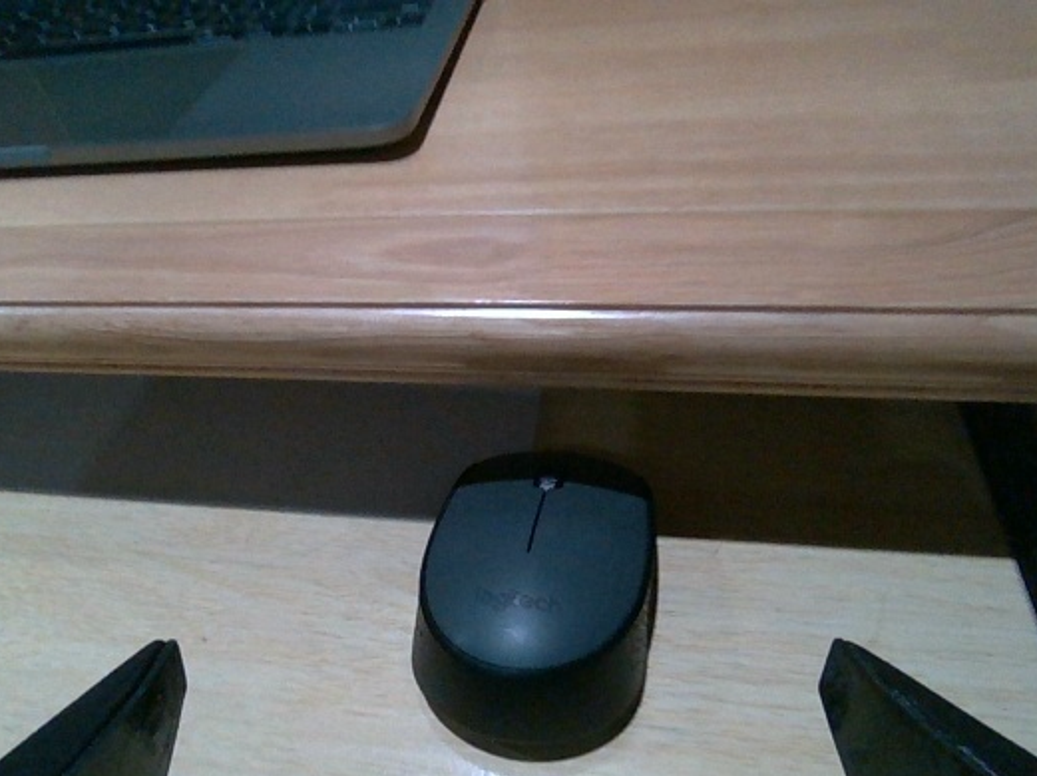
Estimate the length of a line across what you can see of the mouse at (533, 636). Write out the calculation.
True span: about 8.3 cm
Opposite edges: (521, 759), (552, 452)
Span in pixels = sqrt((552 - 521)^2 + (759 - 452)^2) = 309 px
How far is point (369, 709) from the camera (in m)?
0.211
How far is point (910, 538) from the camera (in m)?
0.218
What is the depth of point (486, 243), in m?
0.208
